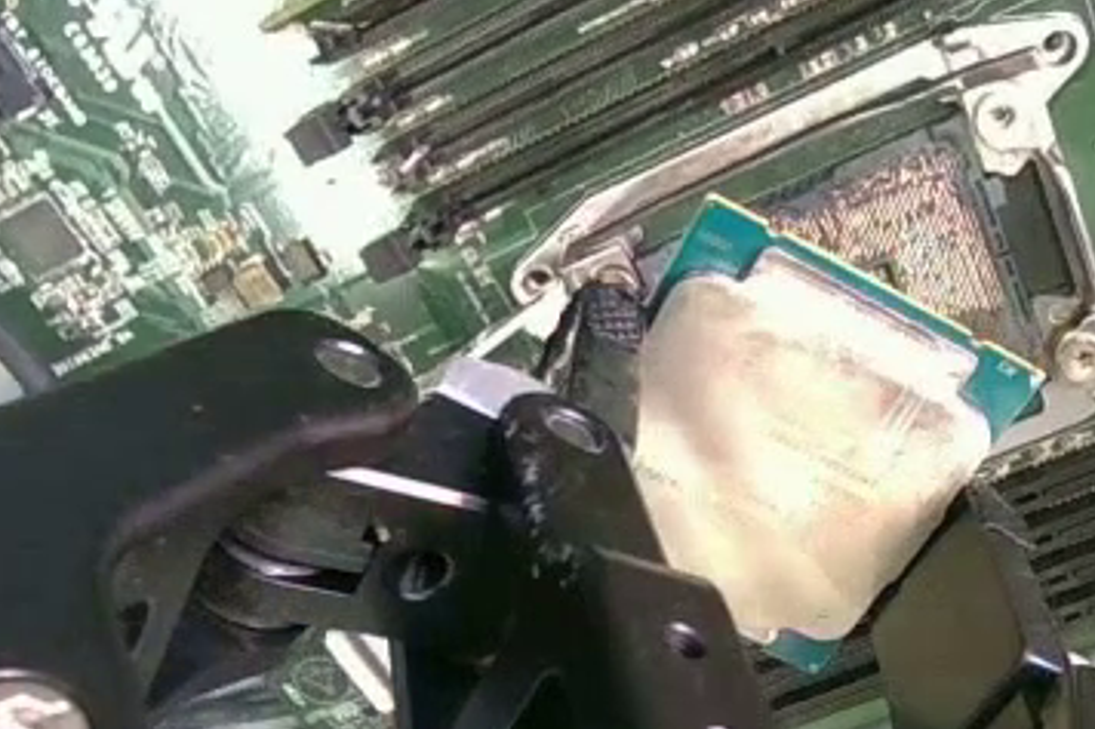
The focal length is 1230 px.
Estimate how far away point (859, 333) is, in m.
0.136
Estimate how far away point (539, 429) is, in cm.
11.2
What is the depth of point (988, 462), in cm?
23.2
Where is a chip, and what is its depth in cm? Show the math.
Pixel: (35, 235)
Endpoints: (20, 206), (57, 273)
Size in pixels = √((57 - 20)² + (273 - 206)²) = 77 px
Physical size ≈ 1.2 cm
Depth = focal length × physical size / size in pixels = 1230 × 1.2 / 77 = 19.2 cm
